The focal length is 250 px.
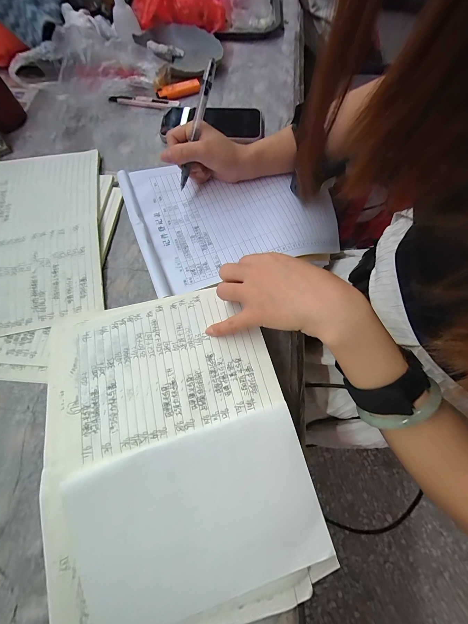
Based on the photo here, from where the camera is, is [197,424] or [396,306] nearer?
[197,424]

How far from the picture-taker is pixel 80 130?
425 mm

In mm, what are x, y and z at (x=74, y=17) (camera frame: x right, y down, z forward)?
(-279, -518, 430)

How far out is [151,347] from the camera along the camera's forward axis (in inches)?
10.07

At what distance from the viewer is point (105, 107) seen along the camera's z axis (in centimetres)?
43.6

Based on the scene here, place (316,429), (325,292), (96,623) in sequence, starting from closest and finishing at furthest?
(325,292), (96,623), (316,429)

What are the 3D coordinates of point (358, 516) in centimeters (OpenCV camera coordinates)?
(42.4, 68.9, 85.8)

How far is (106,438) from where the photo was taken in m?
0.23

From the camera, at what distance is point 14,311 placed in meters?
0.30

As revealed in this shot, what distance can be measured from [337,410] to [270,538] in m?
0.17

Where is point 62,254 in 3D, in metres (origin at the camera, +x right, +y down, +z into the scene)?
(-0.216, -0.073, 0.318)

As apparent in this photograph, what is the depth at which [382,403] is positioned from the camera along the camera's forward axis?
0.620 ft

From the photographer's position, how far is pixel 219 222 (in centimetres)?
33.9

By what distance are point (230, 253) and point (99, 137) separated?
319 mm

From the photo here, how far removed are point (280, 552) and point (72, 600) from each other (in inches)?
6.66

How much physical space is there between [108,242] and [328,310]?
299 millimetres

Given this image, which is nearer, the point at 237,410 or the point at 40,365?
the point at 237,410

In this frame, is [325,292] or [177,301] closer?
[325,292]

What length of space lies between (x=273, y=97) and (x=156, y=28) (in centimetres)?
26.9

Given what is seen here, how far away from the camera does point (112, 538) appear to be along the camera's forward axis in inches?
8.20

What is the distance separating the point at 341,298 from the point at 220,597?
0.841ft

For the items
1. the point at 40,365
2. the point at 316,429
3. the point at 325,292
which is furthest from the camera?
the point at 316,429

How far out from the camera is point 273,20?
0.50 metres
